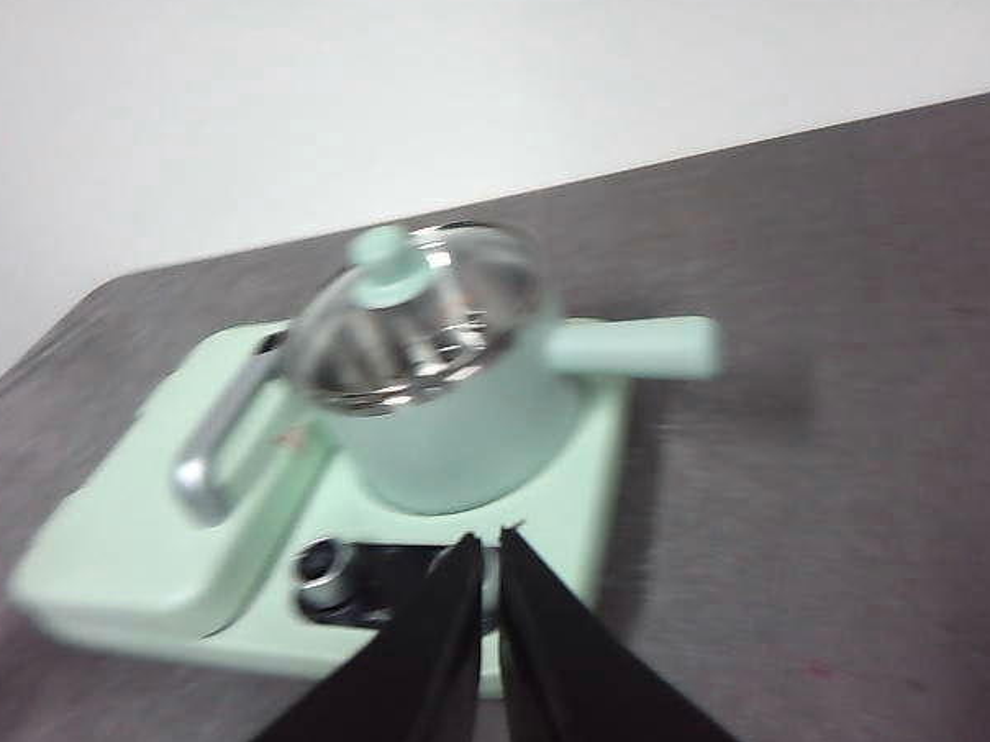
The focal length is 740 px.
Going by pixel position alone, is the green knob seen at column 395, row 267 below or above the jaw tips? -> above
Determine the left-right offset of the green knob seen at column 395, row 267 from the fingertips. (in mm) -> 48 mm left
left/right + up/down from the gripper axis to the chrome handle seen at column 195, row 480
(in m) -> 0.158 m left / 0.125 m down
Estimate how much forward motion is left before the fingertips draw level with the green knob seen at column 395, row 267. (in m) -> about 0.280 m
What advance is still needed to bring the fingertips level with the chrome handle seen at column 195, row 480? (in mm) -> about 251 mm
